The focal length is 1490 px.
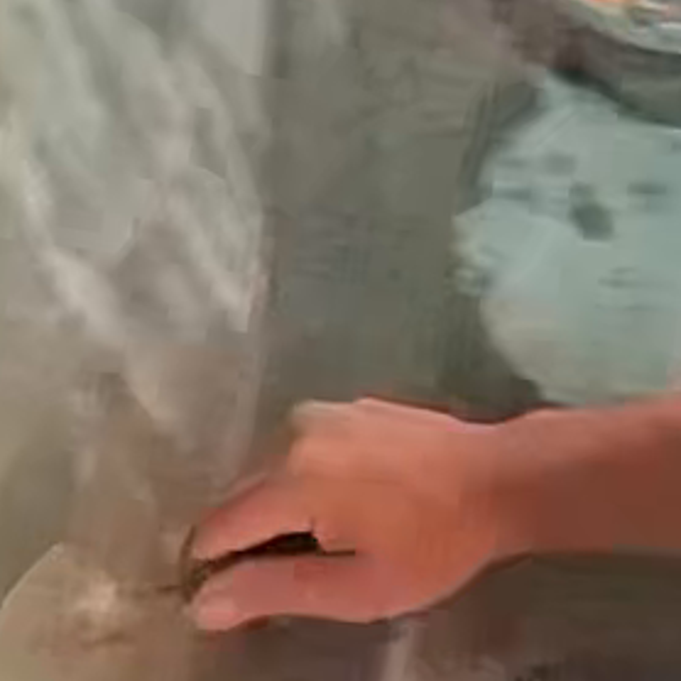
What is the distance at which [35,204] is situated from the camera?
25.62 inches

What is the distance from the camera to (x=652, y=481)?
22.09 inches

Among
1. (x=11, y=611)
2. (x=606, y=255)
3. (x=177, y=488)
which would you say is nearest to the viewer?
(x=11, y=611)

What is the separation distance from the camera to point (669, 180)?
1080mm

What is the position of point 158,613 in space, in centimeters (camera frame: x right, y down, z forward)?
(-7.4, 11.2, 62.1)

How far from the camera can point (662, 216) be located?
1074 millimetres

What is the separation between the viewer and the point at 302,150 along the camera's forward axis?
1106mm

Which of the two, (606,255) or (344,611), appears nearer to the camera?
(344,611)

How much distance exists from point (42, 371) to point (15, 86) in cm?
13.5

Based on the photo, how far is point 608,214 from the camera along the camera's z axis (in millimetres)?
1077

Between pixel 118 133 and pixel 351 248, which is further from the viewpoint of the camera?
pixel 351 248

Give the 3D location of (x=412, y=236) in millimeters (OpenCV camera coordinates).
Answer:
(53, -77, 1097)

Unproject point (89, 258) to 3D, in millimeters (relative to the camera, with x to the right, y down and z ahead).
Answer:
(-119, -39, 717)

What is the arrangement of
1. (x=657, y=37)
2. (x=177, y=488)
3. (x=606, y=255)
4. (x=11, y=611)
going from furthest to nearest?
(x=606, y=255)
(x=657, y=37)
(x=177, y=488)
(x=11, y=611)

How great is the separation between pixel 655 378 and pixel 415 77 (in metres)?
0.311

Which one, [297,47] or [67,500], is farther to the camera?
[297,47]

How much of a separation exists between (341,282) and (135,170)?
344 millimetres

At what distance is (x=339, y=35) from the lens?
3.814 feet

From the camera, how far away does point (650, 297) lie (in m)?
1.058

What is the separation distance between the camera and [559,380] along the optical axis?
1.046 metres

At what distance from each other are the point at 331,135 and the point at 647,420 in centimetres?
59.9

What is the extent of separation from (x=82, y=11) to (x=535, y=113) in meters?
0.494

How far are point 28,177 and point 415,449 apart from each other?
0.688 feet
